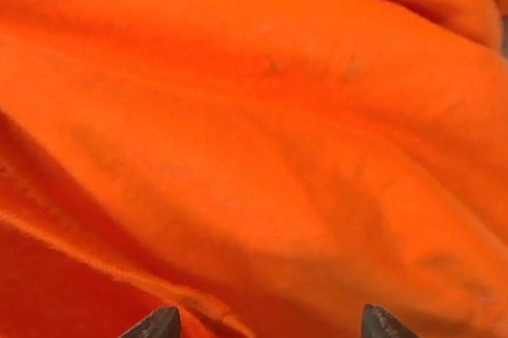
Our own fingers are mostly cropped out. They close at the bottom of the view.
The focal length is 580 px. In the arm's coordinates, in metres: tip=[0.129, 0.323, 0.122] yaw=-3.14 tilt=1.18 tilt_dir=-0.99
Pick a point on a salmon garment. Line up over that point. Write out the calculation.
Salmon garment: pixel (189, 179)
Going straight down, the gripper lands at: (324, 317)
Error right in the picture ≈ -0.011 m
Error up in the picture ≈ 0.037 m
Picture right, in the arm's axes = (cos(yaw), sin(yaw)) = (cos(-3.14), sin(-3.14)) = (-1.000, -0.002)
Picture up, in the arm's axes = (-sin(yaw), cos(yaw)) = (0.002, -1.000)
Move = error right × picture right + error up × picture up = -0.011 × (-1.000, -0.002) + 0.037 × (0.002, -1.000) = (0.011, -0.037) m
Target = tip + move = (0.129, 0.323) + (0.011, -0.037) = (0.140, 0.286) m
Length of the move = √(0.011² + (-0.037)²) = 0.039 m
Lined up before moving (within 0.02 m)? 0.039 ≥ 0.02, so no
